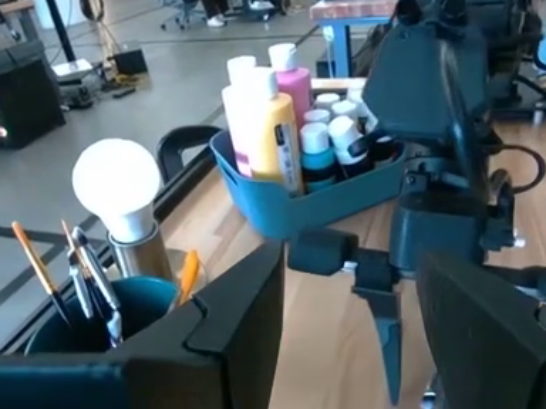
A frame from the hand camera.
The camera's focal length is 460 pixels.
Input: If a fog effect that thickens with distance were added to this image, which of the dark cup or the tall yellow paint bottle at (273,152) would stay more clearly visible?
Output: the dark cup
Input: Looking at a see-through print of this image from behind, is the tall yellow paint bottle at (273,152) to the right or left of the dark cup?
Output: left
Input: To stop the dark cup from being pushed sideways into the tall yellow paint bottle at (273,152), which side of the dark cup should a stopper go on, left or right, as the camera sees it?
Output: right
